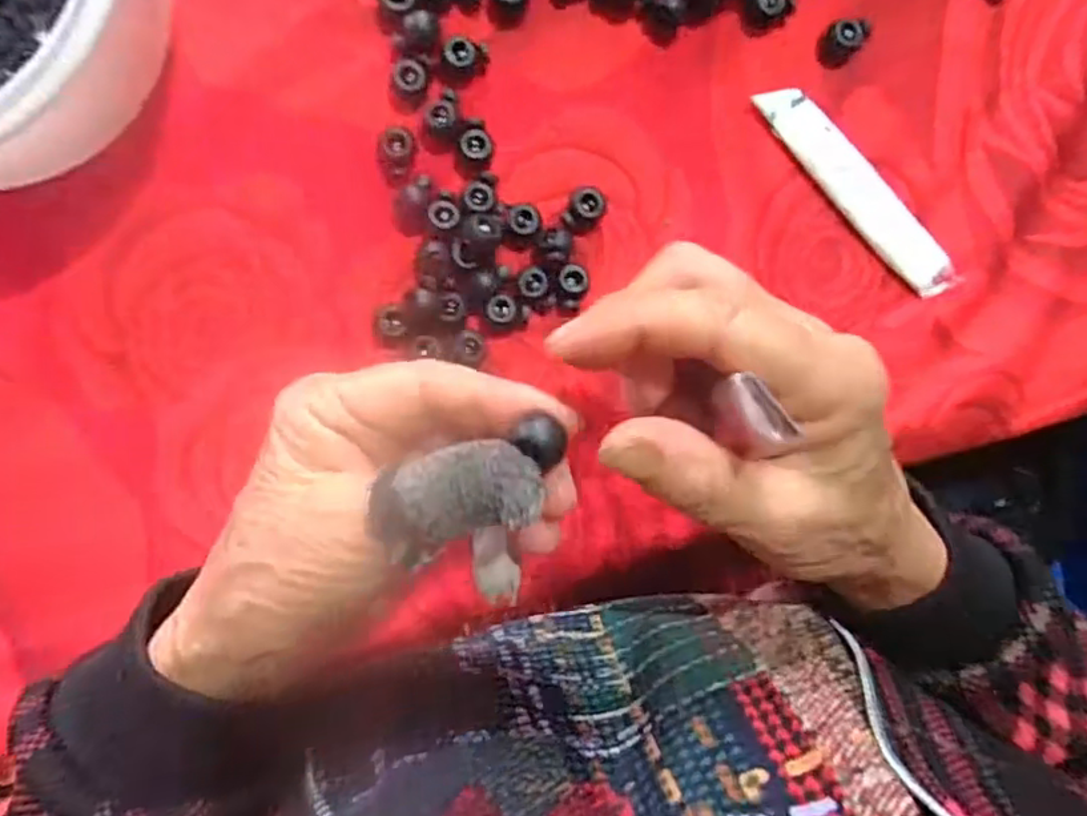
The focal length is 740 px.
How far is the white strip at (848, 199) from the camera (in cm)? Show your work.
Endpoints: (770, 91), (941, 293)
Actual size: about 11.2 cm
Size in pixels = sqrt((941 - 770)^2 + (293 - 91)^2) = 265 px
Distance from the camera = focal length * actual size / size in pixels = 740 * 11.2 / 265 = 31.3 cm
